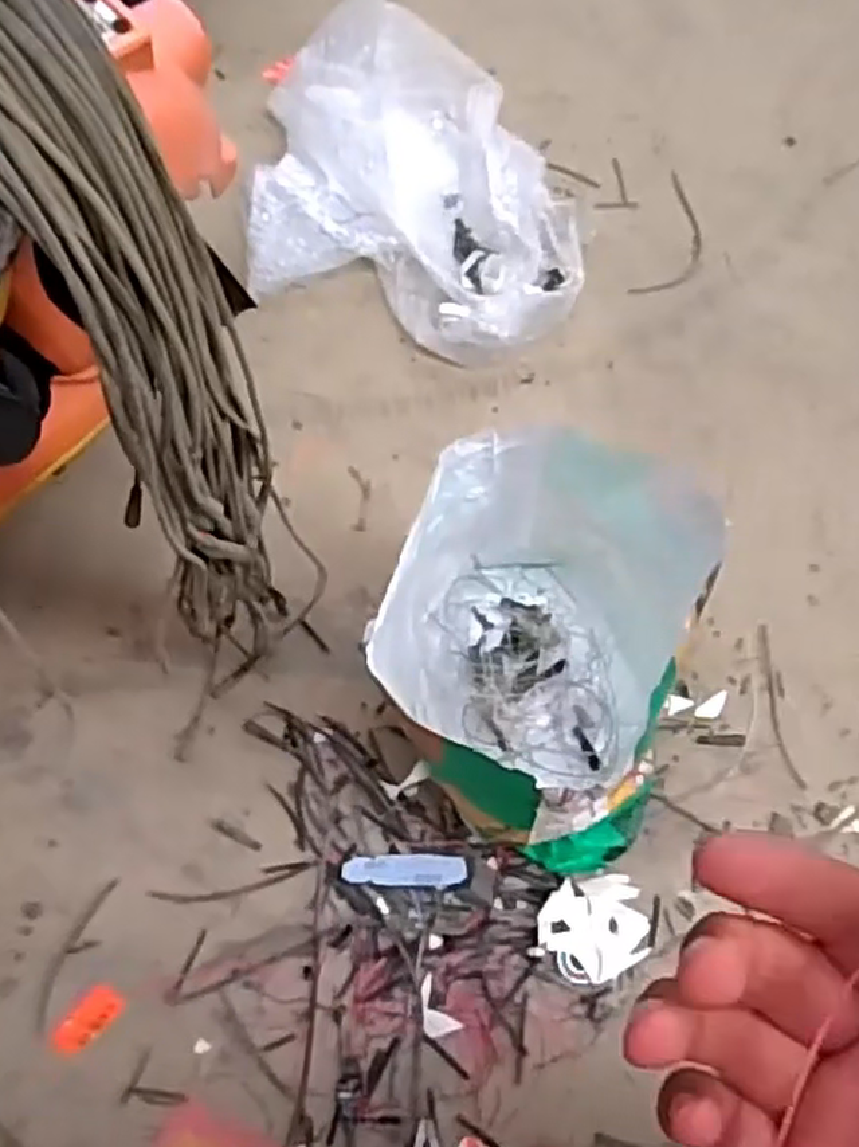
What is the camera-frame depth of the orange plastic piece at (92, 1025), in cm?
70.9
